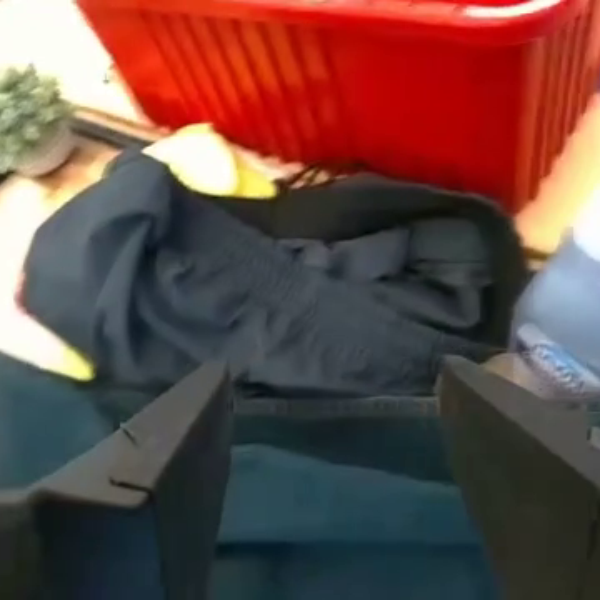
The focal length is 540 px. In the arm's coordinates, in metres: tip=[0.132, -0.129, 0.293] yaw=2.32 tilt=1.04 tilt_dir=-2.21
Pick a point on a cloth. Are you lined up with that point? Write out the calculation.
Cloth: pixel (165, 289)
Going straight down, the gripper lands at: (442, 589)
Gap right in the image ≈ -0.175 m
Gap up in the image ≈ 0.215 m
Image right, in the arm's axes = (cos(yaw), sin(yaw)) = (cos(2.32), sin(2.32)) = (-0.681, 0.732)
Image up, in the arm's axes = (-sin(yaw), cos(yaw)) = (-0.732, -0.681)
Move = gap right * image right + gap up * image up = -0.175 * (-0.681, 0.732) + 0.215 * (-0.732, -0.681) = (-0.038, -0.275) m
Goal = tip + move = (0.132, -0.129) + (-0.038, -0.275) = (0.094, -0.404) m
Distance to move = sqrt((-0.038)^2 + (-0.275)^2) = 0.278 m
Lined up (within 0.02 m)? 0.278 >= 0.02, so no
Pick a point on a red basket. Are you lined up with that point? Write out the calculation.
Red basket: pixel (420, 90)
Going straight down, the gripper lands at: (442, 589)
Gap right in the image ≈ 0.044 m, ignoring height (the point only appears left of the landing spot because of the viewpoint)
Gap up in the image ≈ 0.322 m
Image right, in the arm's axes = (cos(yaw), sin(yaw)) = (cos(2.32), sin(2.32)) = (-0.681, 0.732)
Image up, in the arm's axes = (-sin(yaw), cos(yaw)) = (-0.732, -0.681)
Move = gap right * image right + gap up * image up = 0.044 * (-0.681, 0.732) + 0.322 * (-0.732, -0.681) = (-0.266, -0.187) m
Goal = tip + move = (0.132, -0.129) + (-0.266, -0.187) = (-0.134, -0.316) m
Distance to move = sqrt((-0.266)^2 + (-0.187)^2) = 0.325 m
Lined up (within 0.02 m)? 0.325 >= 0.02, so no
